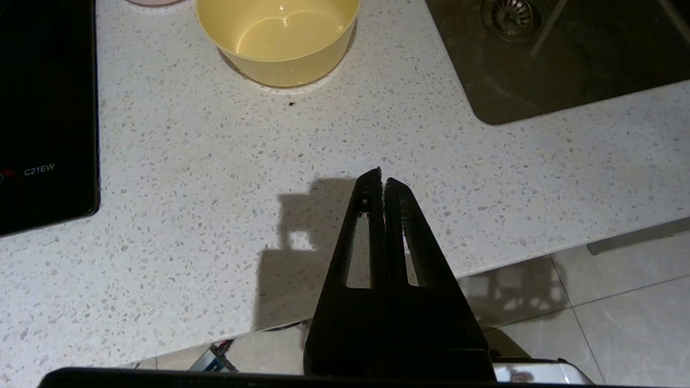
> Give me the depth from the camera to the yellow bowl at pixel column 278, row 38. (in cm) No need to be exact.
approx. 29cm
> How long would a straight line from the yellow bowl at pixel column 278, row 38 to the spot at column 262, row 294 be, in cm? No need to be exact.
approx. 21cm
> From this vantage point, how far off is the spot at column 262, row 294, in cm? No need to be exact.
approx. 23cm
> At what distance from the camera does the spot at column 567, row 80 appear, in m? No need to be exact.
approx. 0.27m
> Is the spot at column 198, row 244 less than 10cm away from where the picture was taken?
no
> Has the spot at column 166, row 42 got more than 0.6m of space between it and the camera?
no
